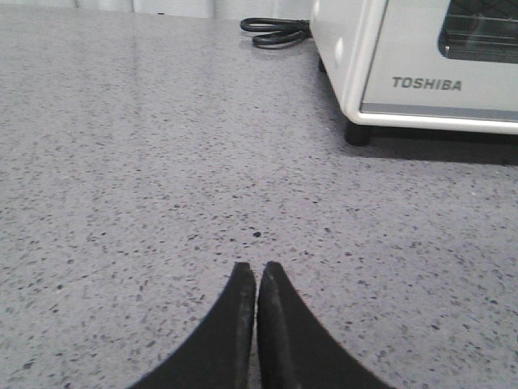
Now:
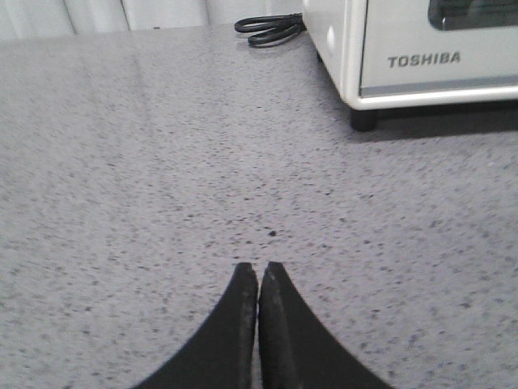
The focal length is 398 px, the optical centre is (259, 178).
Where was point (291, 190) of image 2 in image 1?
[280, 193]
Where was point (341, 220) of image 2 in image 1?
[326, 229]
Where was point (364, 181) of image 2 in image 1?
[351, 195]
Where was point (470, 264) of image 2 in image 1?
[444, 288]
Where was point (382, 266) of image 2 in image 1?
[360, 279]
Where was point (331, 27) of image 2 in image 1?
[341, 39]
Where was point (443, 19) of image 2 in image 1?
[447, 47]
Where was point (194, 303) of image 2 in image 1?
[170, 294]
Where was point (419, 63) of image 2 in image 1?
[422, 87]
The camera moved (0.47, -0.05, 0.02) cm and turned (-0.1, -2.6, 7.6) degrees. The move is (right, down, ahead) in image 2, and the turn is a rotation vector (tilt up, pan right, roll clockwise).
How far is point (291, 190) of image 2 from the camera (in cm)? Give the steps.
Same point in image 1: (280, 193)
Lens distortion: small
Without the rotation = (280, 193) rotated by (0.1, 2.6, -7.6) degrees = (300, 188)
Shift in x = 300 − 291 = 9 px, too small to triangulate
Depth by eye ≈ 22.5 cm
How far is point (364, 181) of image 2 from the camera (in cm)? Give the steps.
Same point in image 1: (351, 195)
Lens distortion: small
Without the rotation = (351, 195) rotated by (0.1, 2.6, -7.6) degrees = (372, 181)
Shift in x = 372 − 364 = 8 px, too small to triangulate
Depth by eye ≈ 22.6 cm
